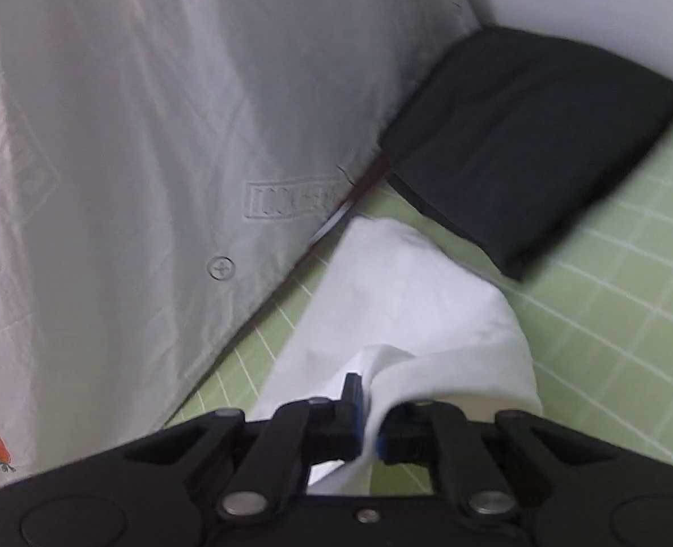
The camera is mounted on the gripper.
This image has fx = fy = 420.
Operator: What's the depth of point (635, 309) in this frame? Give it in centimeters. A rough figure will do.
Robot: 23 cm from the camera.
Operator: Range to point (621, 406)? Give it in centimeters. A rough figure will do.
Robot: It's 20 cm away.
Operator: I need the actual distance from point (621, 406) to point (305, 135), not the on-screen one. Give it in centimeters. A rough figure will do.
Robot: About 39 cm.
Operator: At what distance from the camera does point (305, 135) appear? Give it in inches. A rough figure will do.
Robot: Somewhere near 18 in.
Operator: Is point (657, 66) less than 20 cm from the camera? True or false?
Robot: False
